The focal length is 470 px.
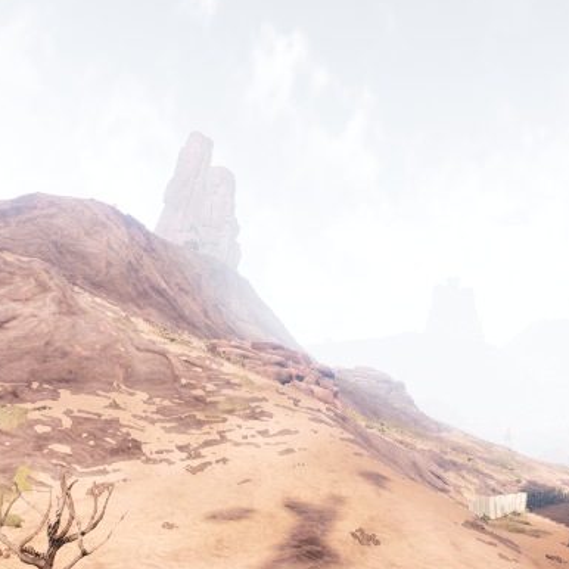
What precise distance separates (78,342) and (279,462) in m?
12.3

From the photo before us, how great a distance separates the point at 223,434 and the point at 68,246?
27.0 metres

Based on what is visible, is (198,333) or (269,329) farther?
(269,329)

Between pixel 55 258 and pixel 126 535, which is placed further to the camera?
pixel 55 258

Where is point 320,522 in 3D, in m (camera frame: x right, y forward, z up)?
(0.86, 11.51, -5.86)

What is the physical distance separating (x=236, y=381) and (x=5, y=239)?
24.3 m

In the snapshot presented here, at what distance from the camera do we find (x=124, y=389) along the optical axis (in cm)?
1996

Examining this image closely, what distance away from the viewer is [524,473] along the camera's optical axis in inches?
1869

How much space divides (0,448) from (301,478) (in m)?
8.96

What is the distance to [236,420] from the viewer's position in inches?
723

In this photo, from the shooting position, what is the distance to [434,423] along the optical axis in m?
65.3

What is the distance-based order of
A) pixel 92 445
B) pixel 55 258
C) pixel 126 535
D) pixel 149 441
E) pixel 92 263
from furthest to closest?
pixel 92 263, pixel 55 258, pixel 149 441, pixel 92 445, pixel 126 535

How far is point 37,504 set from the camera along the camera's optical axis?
1158 cm

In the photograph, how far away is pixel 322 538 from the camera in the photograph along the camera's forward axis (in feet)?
34.8

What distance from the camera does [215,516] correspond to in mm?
11389

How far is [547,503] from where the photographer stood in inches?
1399

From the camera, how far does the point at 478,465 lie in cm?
4247

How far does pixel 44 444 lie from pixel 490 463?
165 ft

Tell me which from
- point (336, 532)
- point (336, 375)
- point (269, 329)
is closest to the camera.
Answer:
point (336, 532)

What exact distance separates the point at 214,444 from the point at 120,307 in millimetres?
19484

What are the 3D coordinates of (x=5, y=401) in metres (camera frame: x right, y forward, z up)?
(-10.45, 17.29, -4.43)

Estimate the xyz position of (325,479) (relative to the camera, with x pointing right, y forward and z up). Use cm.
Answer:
(120, 1429, -597)
